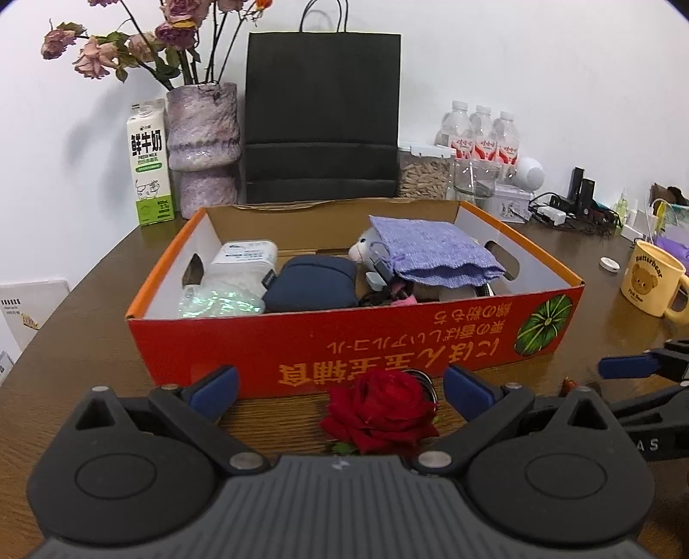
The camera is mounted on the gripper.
Prompt: Tell me the distance from the camera to the point at (417, 539). Roughly is fine.
Response: 0.04 m

Prompt: Any idea how far the point at (148, 284) is from the point at (131, 391)? Roughly is fine.
Response: 0.09 m

Prompt: Along the viewing direction, how far away is the point at (131, 391)? Roughly is fine.
Response: 0.19 m

Prompt: In terms of distance to the camera, which is greater: the point at (396, 217) or the point at (287, 195)?
Response: the point at (287, 195)

